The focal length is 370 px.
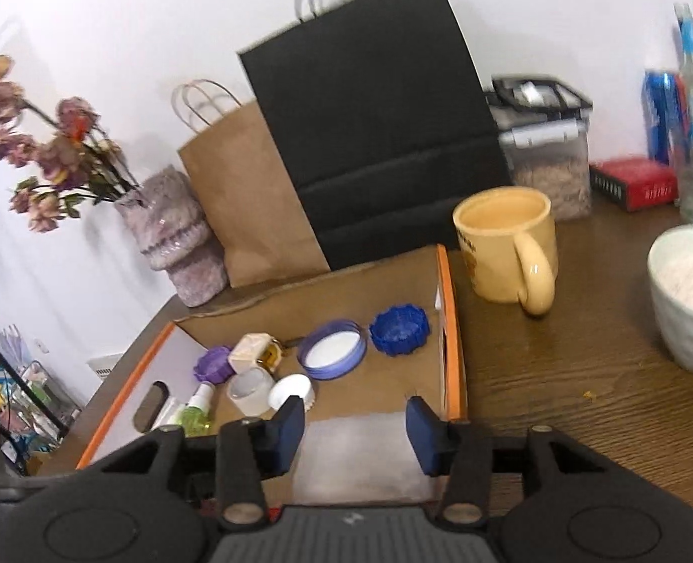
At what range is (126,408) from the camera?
1.034 feet

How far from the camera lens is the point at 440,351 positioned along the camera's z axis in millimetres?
304

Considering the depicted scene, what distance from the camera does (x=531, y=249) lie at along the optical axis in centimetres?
26.3

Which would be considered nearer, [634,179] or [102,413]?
[634,179]

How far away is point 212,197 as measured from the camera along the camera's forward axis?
56.5 centimetres

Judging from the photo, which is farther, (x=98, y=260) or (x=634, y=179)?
(x=98, y=260)

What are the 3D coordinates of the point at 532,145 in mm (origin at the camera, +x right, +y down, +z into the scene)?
(198, -152, 348)

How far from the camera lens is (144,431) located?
0.319 meters

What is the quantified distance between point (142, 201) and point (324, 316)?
371mm

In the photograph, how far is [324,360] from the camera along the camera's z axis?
1.125 ft

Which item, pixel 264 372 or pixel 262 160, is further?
pixel 262 160

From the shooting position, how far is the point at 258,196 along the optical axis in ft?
1.700

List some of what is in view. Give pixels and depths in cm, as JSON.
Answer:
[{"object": "orange-edged cardboard box", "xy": [446, 306], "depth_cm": 24.1}]

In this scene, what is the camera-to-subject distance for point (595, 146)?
416 mm

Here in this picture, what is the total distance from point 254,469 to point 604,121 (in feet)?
1.849

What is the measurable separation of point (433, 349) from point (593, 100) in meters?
0.412

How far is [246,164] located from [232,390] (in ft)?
1.053

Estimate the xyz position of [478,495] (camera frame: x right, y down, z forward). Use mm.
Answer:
(24, 39, 57)
